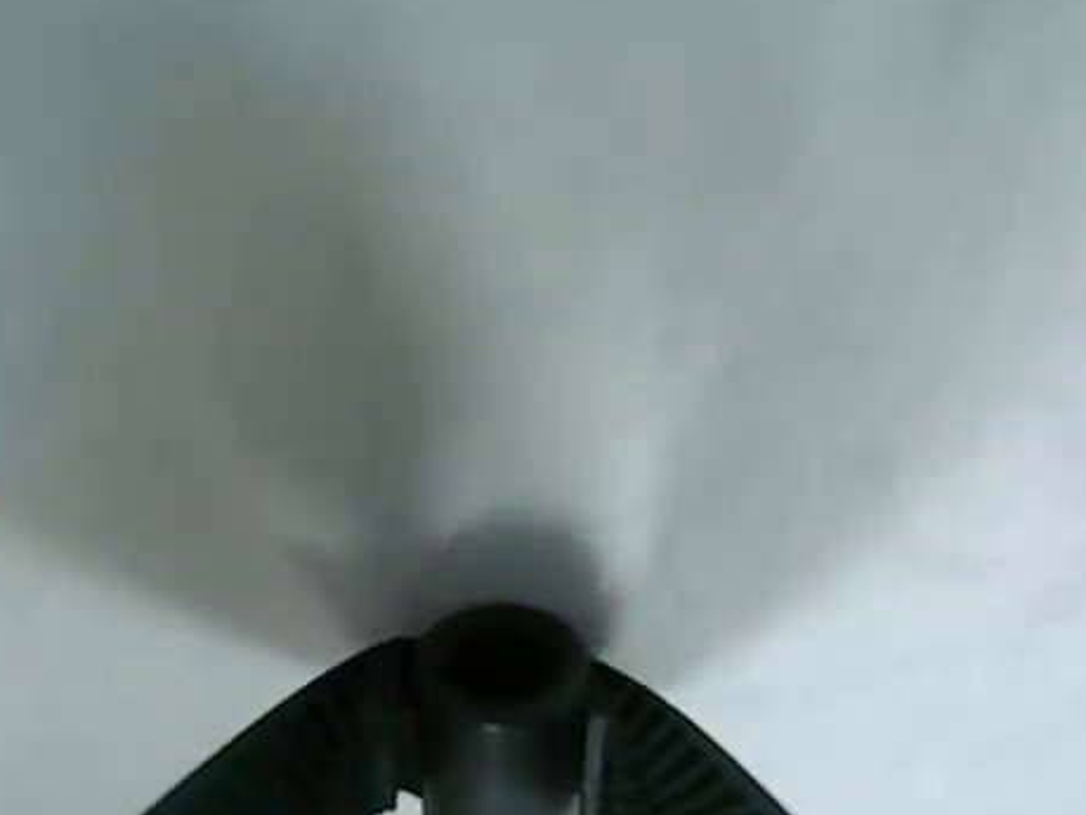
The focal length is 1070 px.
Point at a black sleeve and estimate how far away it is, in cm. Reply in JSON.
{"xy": [501, 773], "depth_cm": 11.9}
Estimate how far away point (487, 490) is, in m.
0.121
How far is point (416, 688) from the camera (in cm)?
12.3
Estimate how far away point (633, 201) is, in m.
0.101
